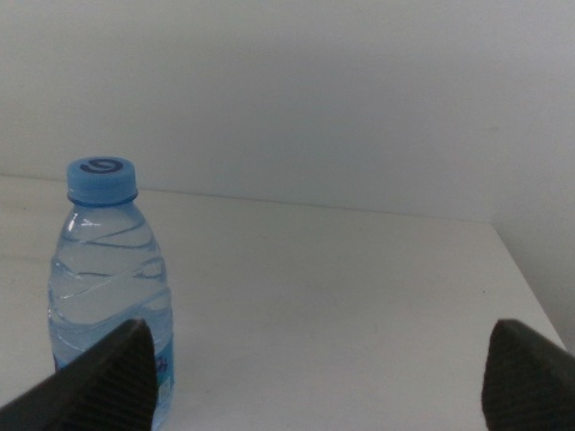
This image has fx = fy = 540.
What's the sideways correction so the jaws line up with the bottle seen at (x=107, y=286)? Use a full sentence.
Relative to the jaws, the side-to-side position of the bottle seen at (x=107, y=286) is 3.9 in to the left.
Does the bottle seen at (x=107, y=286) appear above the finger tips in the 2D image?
Yes.
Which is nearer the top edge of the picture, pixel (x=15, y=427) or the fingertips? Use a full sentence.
The fingertips are closer to the top edge than pixel (x=15, y=427).
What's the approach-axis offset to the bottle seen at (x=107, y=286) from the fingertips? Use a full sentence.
The along-axis distance from the fingertips to the bottle seen at (x=107, y=286) works out to 5.6 in.
